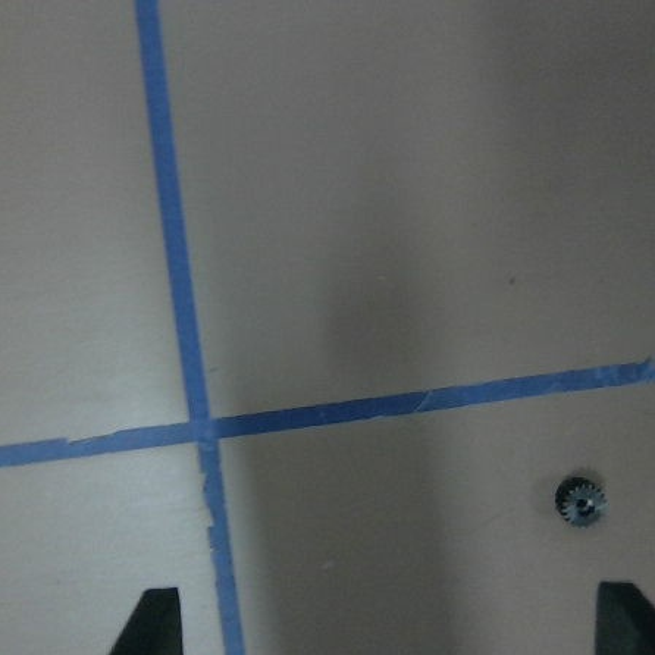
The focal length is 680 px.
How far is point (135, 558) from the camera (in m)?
0.331
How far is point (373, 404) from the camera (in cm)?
32.3
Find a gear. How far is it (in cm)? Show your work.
Pixel: (580, 500)
Opposite edges: (563, 518), (595, 485)
Span in pixels = sqrt((595 - 563)**2 + (518 - 485)**2) = 46 px
Physical span ~ 2.2 cm
Distance from the camera = focal length * physical span / span in pixels = 680 * 2.2 / 46 = 32.5 cm
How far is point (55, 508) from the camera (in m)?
0.326
